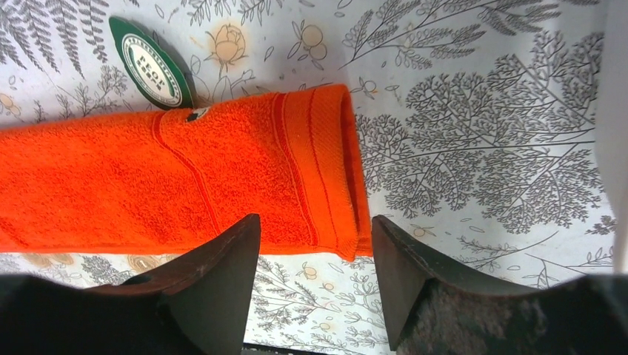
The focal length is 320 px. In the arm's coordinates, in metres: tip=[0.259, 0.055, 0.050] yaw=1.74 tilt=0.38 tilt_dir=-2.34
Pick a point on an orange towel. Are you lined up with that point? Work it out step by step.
Orange towel: at (125, 183)
Going straight down, the gripper lands at: (327, 185)
Error right in the image ≈ -0.143 m
Error up in the image ≈ -0.024 m
Image right, in the arm's axes = (cos(yaw), sin(yaw)) = (cos(1.74), sin(1.74)) = (-0.168, 0.986)
Image up, in the arm's axes = (-sin(yaw), cos(yaw)) = (-0.986, -0.168)
Move = error right × image right + error up × image up = -0.143 × (-0.168, 0.986) + (-0.024) × (-0.986, -0.168) = (0.048, -0.137) m
Goal = tip + move = (0.259, 0.055) + (0.048, -0.137) = (0.307, -0.082) m
Distance to move = √(0.048² + (-0.137)²) = 0.145 m
Lined up (within 0.02 m)? 0.145 ≥ 0.02, so no
